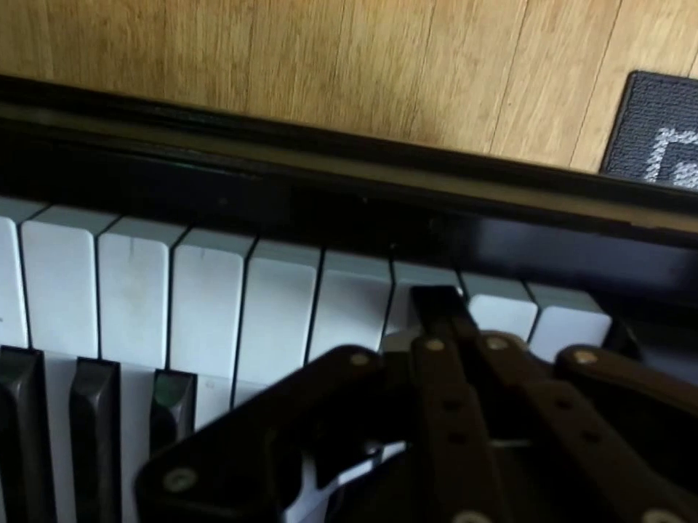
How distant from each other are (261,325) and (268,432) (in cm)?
7.9

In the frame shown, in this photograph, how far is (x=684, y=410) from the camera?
0.10 m

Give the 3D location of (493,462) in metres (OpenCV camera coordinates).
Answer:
(0.022, 0.031, 0.082)

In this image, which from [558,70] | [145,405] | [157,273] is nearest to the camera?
[157,273]

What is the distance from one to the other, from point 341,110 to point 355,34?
11.6 centimetres

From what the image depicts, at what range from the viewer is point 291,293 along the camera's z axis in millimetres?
168

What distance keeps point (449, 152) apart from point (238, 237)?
0.10 meters

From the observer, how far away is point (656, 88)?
84.1 cm

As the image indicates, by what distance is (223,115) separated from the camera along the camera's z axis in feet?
0.71

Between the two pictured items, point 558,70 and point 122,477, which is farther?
point 558,70

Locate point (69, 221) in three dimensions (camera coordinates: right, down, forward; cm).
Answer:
(-8.7, -1.2, 16.3)

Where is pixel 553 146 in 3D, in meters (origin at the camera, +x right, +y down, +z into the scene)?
(0.331, -0.187, 0.875)

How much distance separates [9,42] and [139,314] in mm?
900

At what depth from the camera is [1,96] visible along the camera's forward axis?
7.95 inches

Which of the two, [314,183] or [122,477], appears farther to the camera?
[122,477]

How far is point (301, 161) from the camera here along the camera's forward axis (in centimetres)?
18.9

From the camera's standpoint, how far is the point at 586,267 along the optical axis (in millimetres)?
182

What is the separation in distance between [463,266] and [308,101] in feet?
2.42

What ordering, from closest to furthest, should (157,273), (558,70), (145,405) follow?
(157,273), (145,405), (558,70)

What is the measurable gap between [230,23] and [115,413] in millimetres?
772

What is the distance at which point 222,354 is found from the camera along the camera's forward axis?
0.18 metres

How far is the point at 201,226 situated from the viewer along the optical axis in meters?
0.18

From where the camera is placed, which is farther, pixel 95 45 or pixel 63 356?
pixel 95 45
